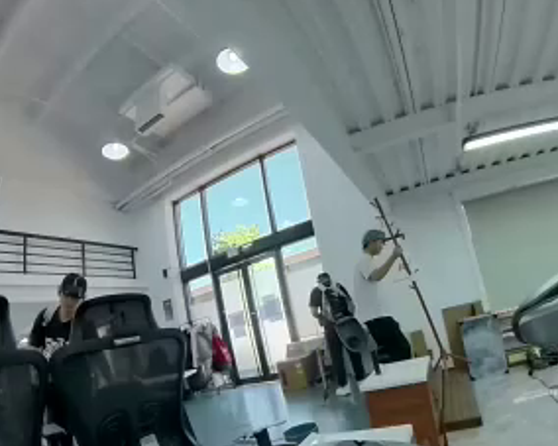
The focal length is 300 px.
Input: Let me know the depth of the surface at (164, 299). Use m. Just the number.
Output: 6.39
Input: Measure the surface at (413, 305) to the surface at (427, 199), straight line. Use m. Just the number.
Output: 1.63
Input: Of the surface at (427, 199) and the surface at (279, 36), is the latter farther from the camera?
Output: No
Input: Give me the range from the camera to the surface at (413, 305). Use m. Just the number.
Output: 3.79
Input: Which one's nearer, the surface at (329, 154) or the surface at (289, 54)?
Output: surface at (289, 54)
